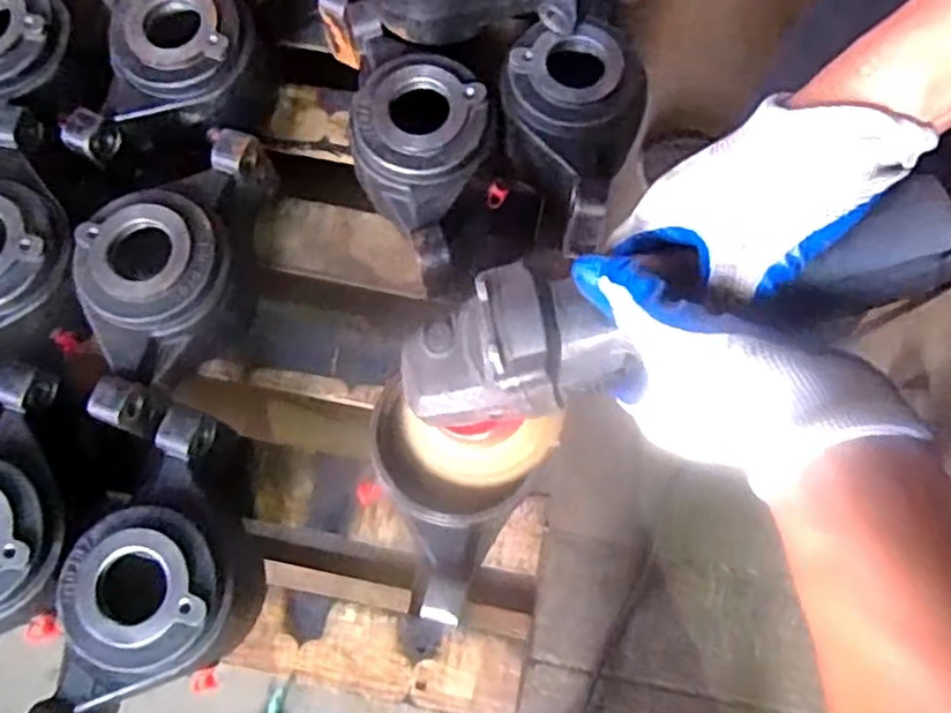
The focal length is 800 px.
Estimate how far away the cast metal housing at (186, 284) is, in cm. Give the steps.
Opposite edges: (82, 310), (277, 176)
Actual size ≈ 17.5 cm
Apparent size = √((277 − 82)² + (310 − 176)²) = 237 px
Distance from the camera = focal length × actual size / apparent size = 800 × 17.5 / 237 = 59.1 cm
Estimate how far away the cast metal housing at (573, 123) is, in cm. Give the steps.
Opposite edges: (579, 22), (591, 250)
Actual size ≈ 17.4 cm
Apparent size = √((591 − 579)² + (250 − 22)²) = 228 px
Distance from the camera = focal length × actual size / apparent size = 800 × 17.4 / 228 = 61.1 cm
